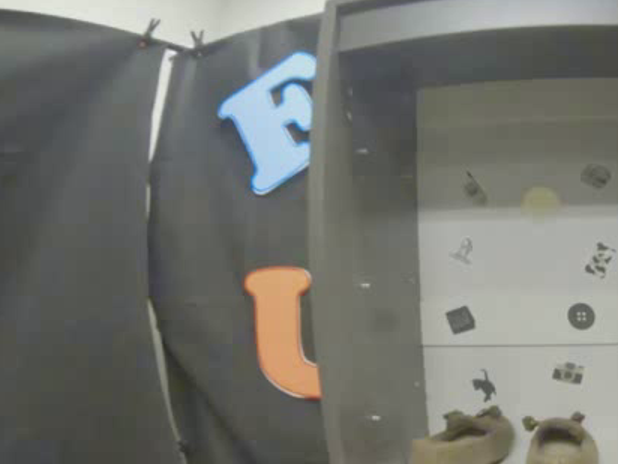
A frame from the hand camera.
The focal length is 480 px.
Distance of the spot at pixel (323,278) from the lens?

Looks like 48.2 cm.

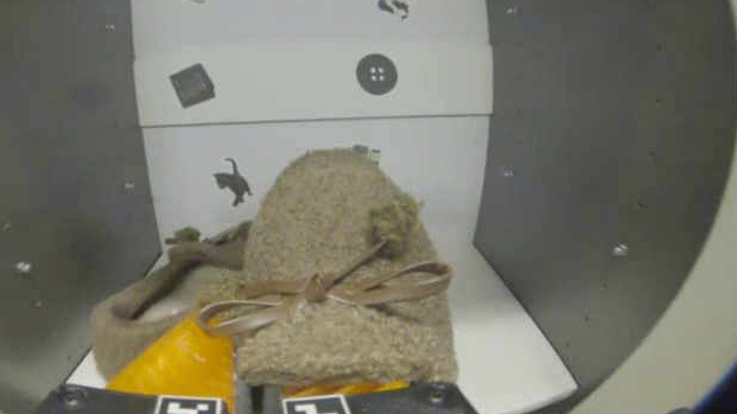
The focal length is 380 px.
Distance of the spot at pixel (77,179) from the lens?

Looks like 21.8 cm.

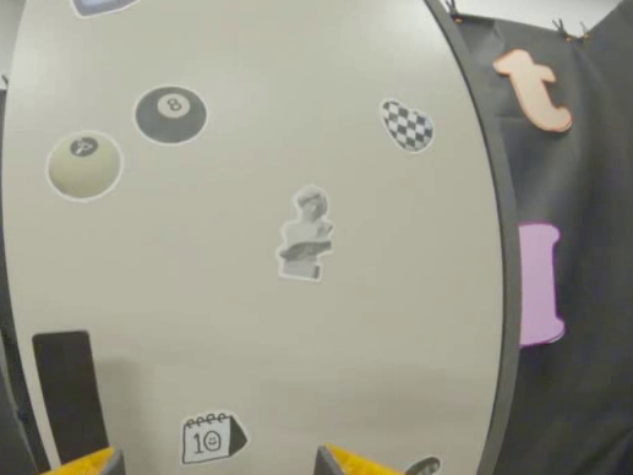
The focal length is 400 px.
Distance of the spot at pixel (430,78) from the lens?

Looks like 31.4 cm.

